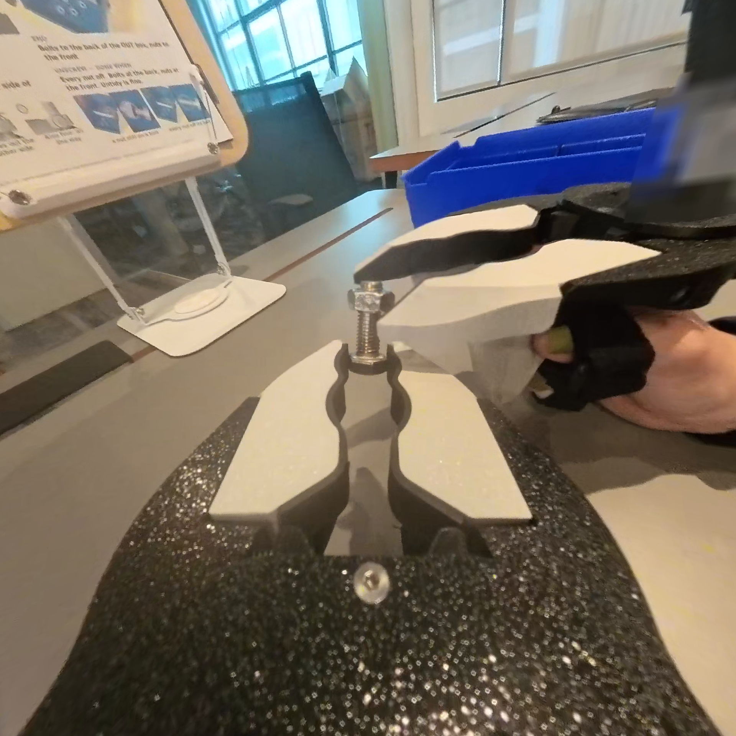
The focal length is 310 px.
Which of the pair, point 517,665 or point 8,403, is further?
point 8,403

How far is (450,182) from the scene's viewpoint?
1.048 ft

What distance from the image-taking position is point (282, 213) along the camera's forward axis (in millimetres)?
954

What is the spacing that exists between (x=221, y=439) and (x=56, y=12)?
47.0cm

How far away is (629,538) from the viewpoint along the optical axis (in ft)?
0.456

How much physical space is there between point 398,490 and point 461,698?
0.119ft

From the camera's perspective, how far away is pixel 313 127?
117.0 cm

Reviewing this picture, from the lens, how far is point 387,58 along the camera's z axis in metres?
3.354

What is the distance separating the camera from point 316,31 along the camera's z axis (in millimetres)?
3602

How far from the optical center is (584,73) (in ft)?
9.070

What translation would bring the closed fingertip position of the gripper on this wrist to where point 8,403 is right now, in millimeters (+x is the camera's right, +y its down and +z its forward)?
(-391, 48, 191)

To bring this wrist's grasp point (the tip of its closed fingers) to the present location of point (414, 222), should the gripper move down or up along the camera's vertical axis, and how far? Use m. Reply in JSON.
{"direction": "up", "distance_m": 0.165}

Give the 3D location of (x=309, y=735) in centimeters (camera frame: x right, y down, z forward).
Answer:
(-0.7, 4.3, 3.6)

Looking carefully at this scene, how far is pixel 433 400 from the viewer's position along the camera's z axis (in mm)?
94

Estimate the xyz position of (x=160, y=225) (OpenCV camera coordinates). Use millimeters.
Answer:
(-2165, -1488, 3227)

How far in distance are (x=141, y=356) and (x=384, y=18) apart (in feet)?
14.921

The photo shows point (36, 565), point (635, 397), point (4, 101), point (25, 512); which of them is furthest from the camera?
point (4, 101)

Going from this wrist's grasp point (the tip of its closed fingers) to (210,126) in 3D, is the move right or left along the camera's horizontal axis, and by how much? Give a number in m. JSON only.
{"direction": "left", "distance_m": 0.191}

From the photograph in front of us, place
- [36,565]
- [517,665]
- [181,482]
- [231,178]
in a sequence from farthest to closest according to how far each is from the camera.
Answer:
[231,178] > [36,565] > [181,482] > [517,665]

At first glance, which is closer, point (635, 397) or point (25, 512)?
point (635, 397)

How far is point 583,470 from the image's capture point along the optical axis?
0.165 m

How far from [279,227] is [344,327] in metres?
0.824

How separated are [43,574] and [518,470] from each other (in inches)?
10.48

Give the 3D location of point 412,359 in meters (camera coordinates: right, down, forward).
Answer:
(0.016, -0.003, 0.114)

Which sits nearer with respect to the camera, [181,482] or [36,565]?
[181,482]

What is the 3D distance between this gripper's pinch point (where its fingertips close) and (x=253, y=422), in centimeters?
7.1

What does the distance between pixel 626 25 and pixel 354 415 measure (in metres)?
4.188
